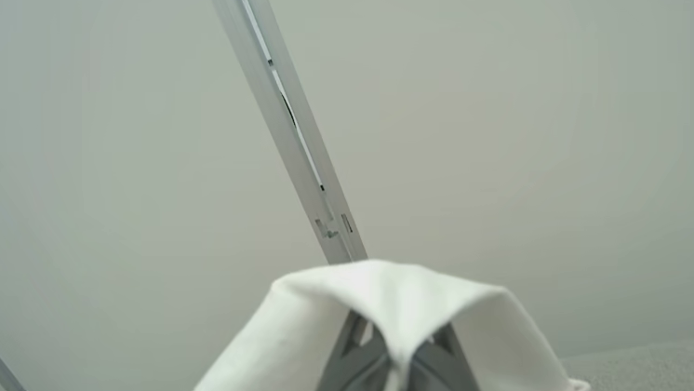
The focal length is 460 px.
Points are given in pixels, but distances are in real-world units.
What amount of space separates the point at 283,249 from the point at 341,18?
1.295 feet

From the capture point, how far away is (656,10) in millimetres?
558

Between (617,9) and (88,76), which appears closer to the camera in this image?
(617,9)

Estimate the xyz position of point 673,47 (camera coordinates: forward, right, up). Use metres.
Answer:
(0.565, 0.408, 0.185)

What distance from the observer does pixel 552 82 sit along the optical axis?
618 mm

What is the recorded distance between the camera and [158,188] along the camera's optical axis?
33.73 inches

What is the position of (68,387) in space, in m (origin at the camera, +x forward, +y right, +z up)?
(1.154, -0.711, -0.490)

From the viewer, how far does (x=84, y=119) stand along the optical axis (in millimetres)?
848

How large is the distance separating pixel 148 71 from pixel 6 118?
33.5 cm

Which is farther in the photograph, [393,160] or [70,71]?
[70,71]

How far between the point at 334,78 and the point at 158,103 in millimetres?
307

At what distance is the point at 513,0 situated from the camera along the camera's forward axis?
0.60m

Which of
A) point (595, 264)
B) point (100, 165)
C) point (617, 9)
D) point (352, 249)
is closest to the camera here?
point (617, 9)

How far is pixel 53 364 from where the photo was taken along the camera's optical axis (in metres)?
1.14

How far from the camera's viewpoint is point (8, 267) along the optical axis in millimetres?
1047

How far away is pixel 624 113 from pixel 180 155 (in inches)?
27.20

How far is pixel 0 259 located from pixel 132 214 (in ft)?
1.34

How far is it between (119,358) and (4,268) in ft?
1.06

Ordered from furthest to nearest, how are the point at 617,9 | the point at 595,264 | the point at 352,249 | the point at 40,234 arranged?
the point at 40,234 > the point at 352,249 > the point at 595,264 > the point at 617,9

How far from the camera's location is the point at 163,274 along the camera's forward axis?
0.93 meters

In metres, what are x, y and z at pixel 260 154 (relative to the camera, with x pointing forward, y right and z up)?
(0.776, -0.141, 0.064)

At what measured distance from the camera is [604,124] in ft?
2.02

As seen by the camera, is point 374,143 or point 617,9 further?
point 374,143
